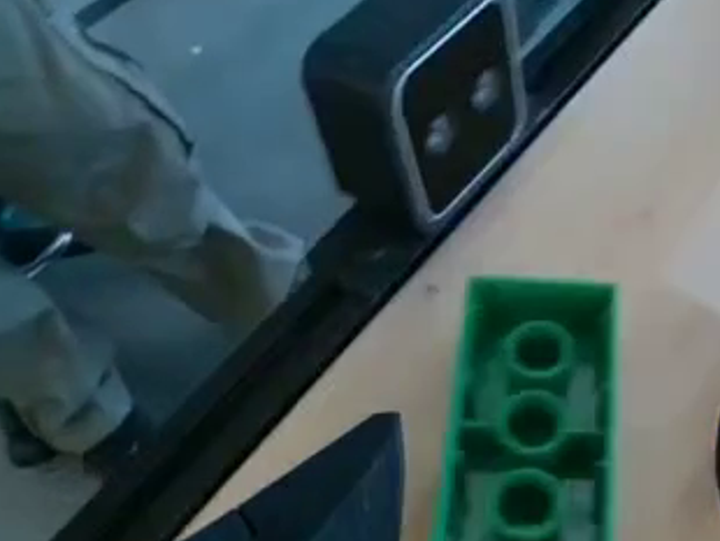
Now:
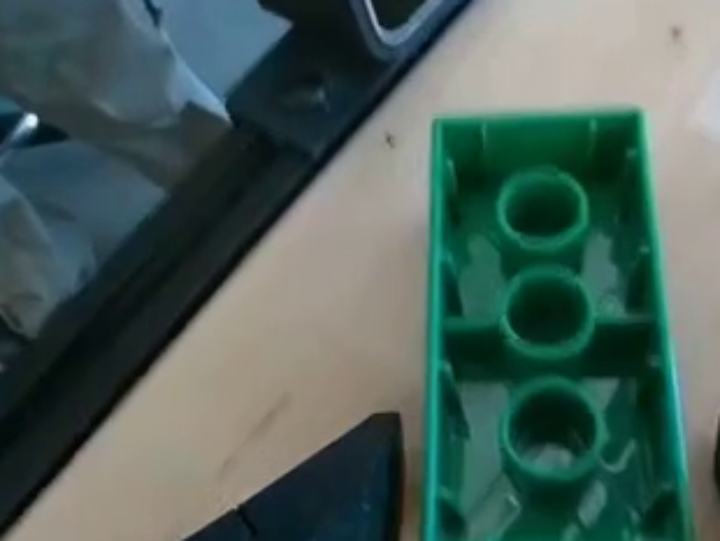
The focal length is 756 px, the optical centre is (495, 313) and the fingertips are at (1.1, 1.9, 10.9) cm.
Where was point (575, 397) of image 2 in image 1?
[545, 482]
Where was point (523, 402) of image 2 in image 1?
[509, 483]
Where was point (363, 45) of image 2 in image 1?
[414, 223]
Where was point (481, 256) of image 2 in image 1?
[494, 377]
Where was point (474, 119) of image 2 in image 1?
[497, 279]
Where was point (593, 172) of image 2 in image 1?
[577, 327]
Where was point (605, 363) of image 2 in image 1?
[571, 468]
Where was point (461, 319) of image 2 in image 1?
[473, 421]
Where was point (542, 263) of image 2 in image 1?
[535, 387]
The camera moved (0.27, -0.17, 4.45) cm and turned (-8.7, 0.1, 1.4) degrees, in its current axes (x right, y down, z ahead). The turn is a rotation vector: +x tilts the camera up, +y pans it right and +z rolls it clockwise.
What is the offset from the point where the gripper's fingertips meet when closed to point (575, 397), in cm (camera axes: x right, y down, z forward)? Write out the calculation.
Match in image 1: (545, 482)
Lens distortion: small
Corrected for the turn = (545, 482) rotated by (8.7, -0.1, -1.4) degrees = (545, 363)
Shift in y = 363 - 397 = -34 px
Pixels from centre = 363 - 313 = 50 px
Depth = (focal length · move down - pixels from centre · move ahead) / shift = (756 · (-0.17) - 50 · 4.45) / (-34) = (-128.52 - 222.5) / (-34) = -351.02 / (-34) = 10.3 cm
Right of the camera = (x - centre x) · depth / focal length = (575 - 495) · 10.3 / 756 = 1.1 cm
Down from the camera = (y - centre y) · depth / focal length = (397 - 313) · 10.3 / 756 = 1.1 cm
Offset = (right, down, depth) - fingertips = (1.1, 1.1, 10.3) - (1.1, 1.9, 10.9) = (0.0, -0.8, -0.6) cm
Is that point where the fingertips would close? yes
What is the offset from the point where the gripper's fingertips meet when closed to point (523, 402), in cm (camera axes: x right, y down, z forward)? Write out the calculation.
Match in image 1: (509, 483)
Lens distortion: small
Corrected for the turn = (509, 483) rotated by (8.7, -0.1, -1.4) degrees = (510, 365)
Shift in y = 365 - 402 = -37 px
Pixels from centre = 365 - 313 = 52 px
Depth = (focal length · move down - pixels from centre · move ahead) / shift = (756 · (-0.17) - 52 · 4.45) / (-37) = (-128.52 - 231.4) / (-37) = -359.92 / (-37) = 9.7 cm
Right of the camera = (x - centre x) · depth / focal length = (523 - 495) · 9.7 / 756 = 0.4 cm
Down from the camera = (y - centre y) · depth / focal length = (402 - 313) · 9.7 / 756 = 1.1 cm
Offset = (right, down, depth) - fingertips = (0.4, 1.1, 9.7) - (1.1, 1.9, 10.9) = (-0.7, -0.8, -1.2) cm
Is that point where the fingertips would close? maybe
